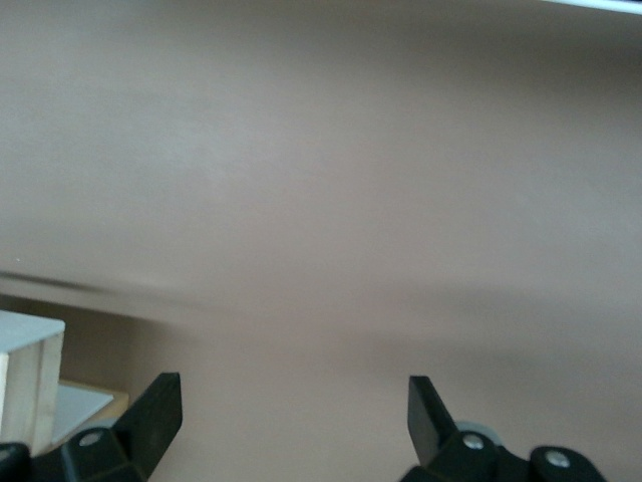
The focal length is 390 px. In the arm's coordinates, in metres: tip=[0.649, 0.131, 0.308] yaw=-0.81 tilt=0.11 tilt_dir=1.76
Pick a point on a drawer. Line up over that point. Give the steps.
Drawer: pixel (29, 377)
Going straight down, the gripper lands at: (335, 277)
Gap right in the image ≈ -0.269 m
Gap up in the image ≈ -0.069 m
Image right, in the arm's axes = (cos(yaw), sin(yaw)) = (cos(-0.81), sin(-0.81)) = (0.689, -0.724)
Image up, in the arm's axes = (-sin(yaw), cos(yaw)) = (0.724, 0.689)
Move = gap right · image right + gap up · image up = -0.269 · (0.689, -0.724) + (-0.069) · (0.724, 0.689) = (-0.235, 0.147) m
Target = tip + move = (0.649, 0.131) + (-0.235, 0.147) = (0.414, 0.278) m
Distance to move = √((-0.235)² + 0.147²) = 0.277 m
Lined up already (within 0.02 m)? 0.277 ≥ 0.02, so no
